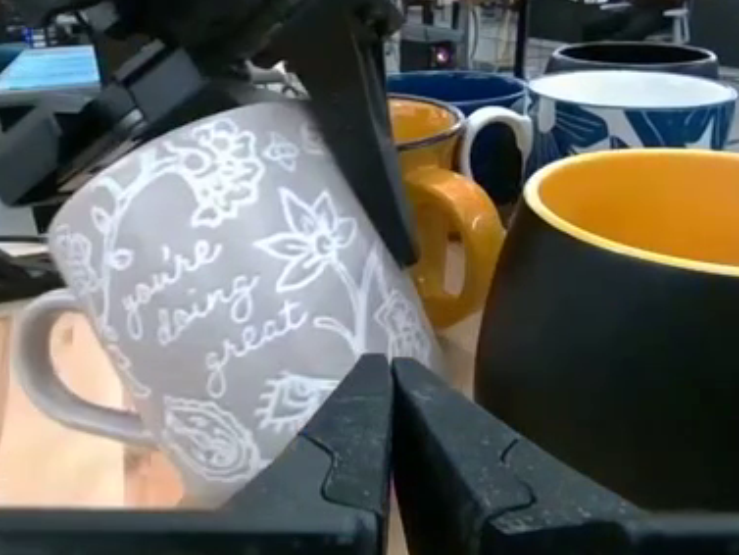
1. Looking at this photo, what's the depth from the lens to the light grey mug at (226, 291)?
16.3 cm.
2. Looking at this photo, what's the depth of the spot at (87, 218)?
16.5 cm.
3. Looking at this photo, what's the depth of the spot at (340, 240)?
17.5 cm.
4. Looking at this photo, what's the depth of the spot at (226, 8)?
17.1 cm.
